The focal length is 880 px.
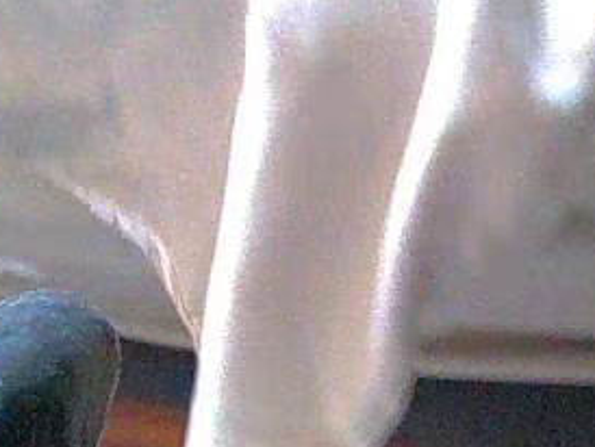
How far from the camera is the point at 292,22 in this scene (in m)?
0.153

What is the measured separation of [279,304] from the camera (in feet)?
0.583

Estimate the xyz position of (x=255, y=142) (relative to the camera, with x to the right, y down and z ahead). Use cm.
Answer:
(-0.7, -1.4, 16.0)

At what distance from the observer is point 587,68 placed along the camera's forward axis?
0.145 meters

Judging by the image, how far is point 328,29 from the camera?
0.494ft

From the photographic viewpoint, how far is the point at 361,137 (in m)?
0.152

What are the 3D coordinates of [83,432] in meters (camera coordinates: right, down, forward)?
(-0.022, 0.021, 0.090)

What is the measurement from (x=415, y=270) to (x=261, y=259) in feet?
0.101

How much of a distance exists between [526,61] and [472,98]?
11mm

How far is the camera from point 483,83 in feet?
0.475

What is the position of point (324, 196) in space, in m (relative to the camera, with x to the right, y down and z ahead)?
(0.005, -0.005, 0.160)

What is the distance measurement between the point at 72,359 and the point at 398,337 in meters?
0.095

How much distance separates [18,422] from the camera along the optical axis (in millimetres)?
71

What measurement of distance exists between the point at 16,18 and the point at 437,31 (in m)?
0.106

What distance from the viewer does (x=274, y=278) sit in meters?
0.174

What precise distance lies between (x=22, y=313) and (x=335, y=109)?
3.02 inches

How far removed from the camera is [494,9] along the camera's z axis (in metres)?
0.144

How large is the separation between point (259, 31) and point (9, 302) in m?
0.077
